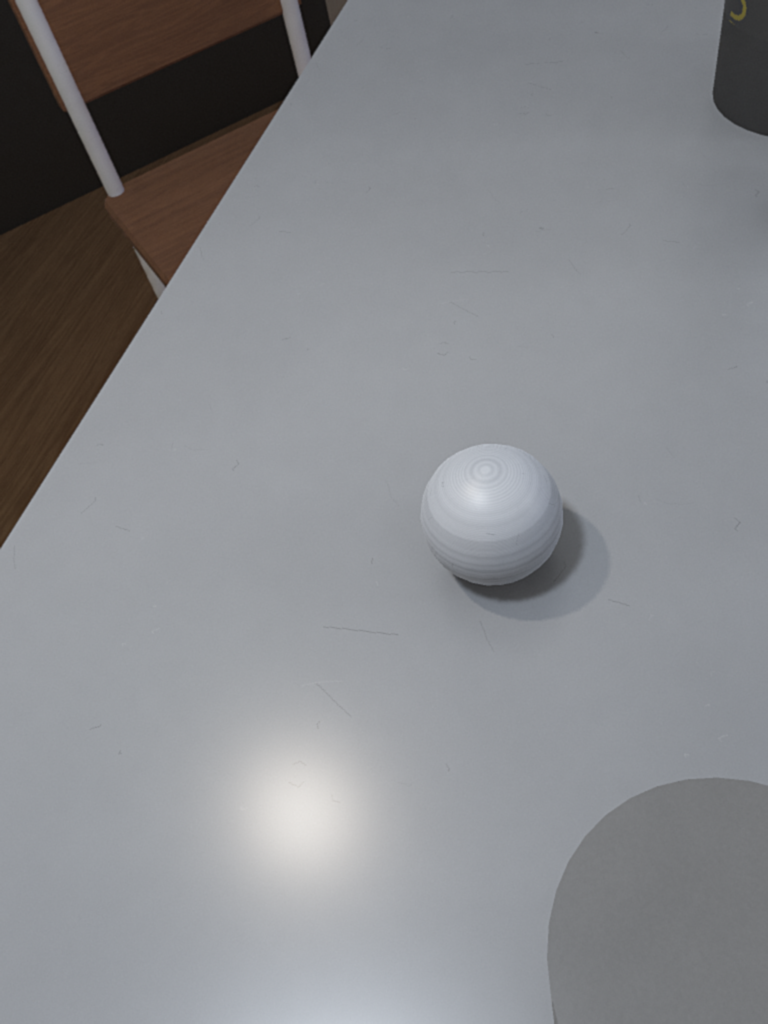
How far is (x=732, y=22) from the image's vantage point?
1.211 ft

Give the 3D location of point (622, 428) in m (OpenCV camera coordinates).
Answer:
(0.083, -0.029, 0.297)

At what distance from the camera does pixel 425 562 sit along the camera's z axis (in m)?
0.277

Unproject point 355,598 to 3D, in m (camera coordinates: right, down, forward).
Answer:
(-0.009, 0.028, 0.274)

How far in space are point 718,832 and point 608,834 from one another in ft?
0.057

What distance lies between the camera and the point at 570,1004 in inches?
5.02

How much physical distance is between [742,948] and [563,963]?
0.088 feet

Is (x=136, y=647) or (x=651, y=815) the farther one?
(x=136, y=647)

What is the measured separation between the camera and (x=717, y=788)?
0.142 metres

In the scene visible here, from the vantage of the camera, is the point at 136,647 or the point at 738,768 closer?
the point at 738,768

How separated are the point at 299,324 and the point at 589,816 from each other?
0.754ft

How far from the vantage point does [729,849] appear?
0.136 m

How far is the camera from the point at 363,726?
247 millimetres

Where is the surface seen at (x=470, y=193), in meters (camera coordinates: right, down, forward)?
(0.040, -0.149, 0.396)

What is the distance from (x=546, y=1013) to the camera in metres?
0.197

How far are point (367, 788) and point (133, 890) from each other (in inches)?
2.70

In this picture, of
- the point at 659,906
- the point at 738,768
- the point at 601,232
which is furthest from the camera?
the point at 601,232

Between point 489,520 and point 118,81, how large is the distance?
1324 mm

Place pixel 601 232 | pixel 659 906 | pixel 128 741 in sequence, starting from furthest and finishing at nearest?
pixel 601 232 > pixel 128 741 > pixel 659 906

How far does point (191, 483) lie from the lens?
316mm

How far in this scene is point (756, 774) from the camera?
22.0 cm

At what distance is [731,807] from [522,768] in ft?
0.315

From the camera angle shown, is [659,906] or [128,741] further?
[128,741]
